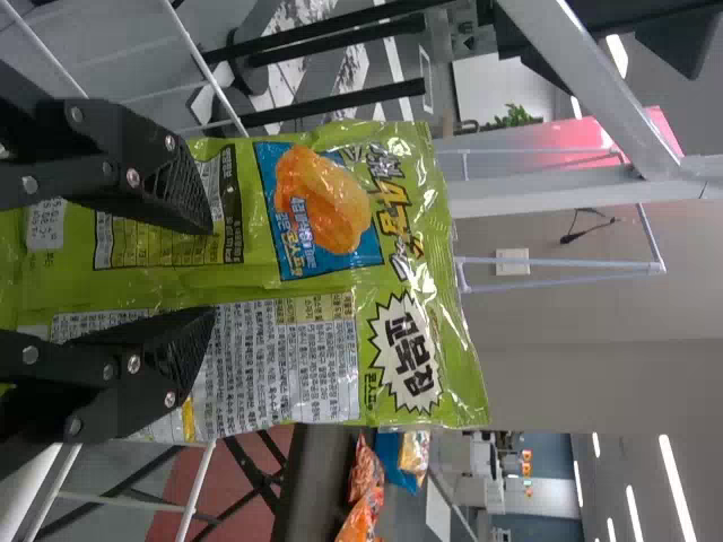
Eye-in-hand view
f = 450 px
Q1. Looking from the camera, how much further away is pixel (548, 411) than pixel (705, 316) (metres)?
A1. 0.5 meters

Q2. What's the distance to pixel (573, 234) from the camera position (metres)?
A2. 1.6 meters

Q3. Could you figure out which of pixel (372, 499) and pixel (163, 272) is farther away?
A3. Pixel (372, 499)

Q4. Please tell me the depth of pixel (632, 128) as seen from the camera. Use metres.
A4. 0.2 meters

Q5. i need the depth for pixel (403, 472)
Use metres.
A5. 1.3 meters

